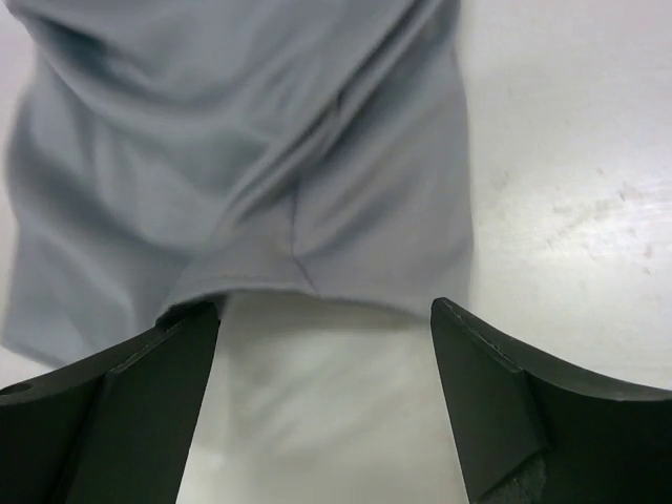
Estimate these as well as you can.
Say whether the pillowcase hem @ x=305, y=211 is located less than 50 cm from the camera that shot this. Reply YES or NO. YES
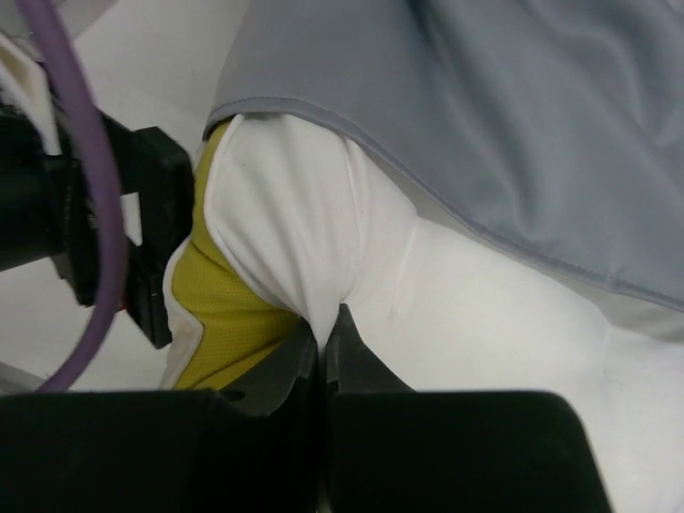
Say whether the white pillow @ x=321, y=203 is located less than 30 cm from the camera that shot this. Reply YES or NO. YES
